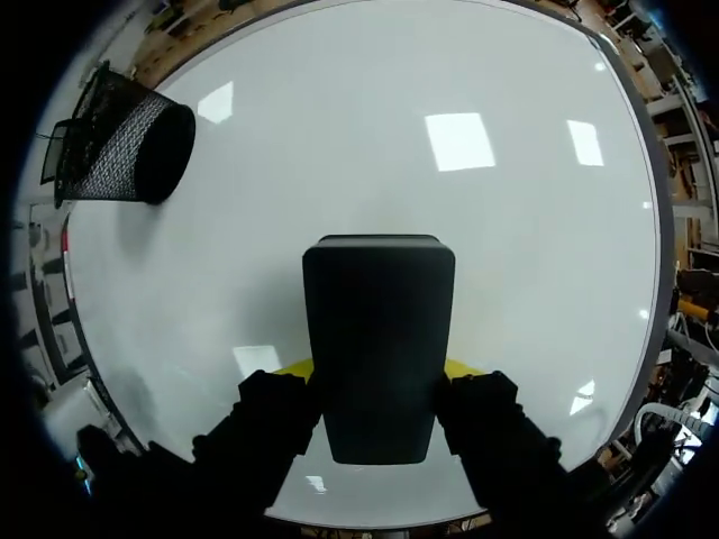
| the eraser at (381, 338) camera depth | 8 centimetres |
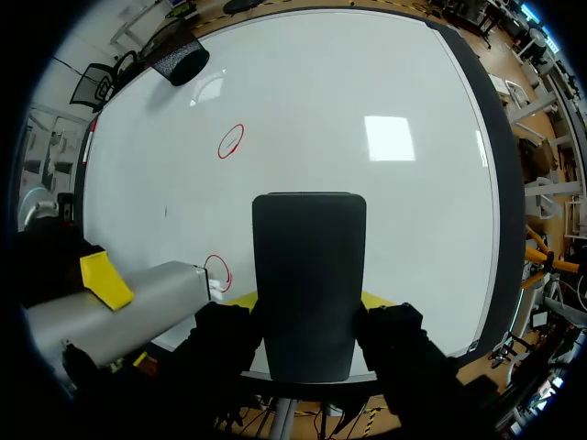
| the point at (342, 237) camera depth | 8 centimetres |
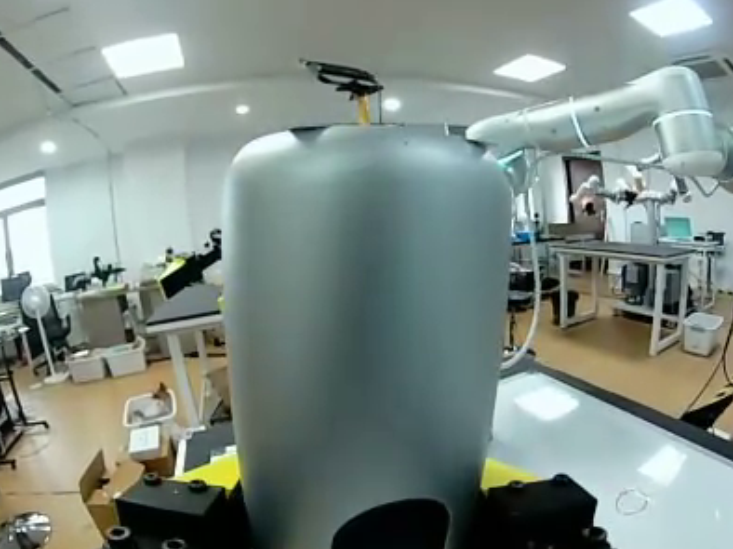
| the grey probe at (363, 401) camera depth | 6 centimetres |
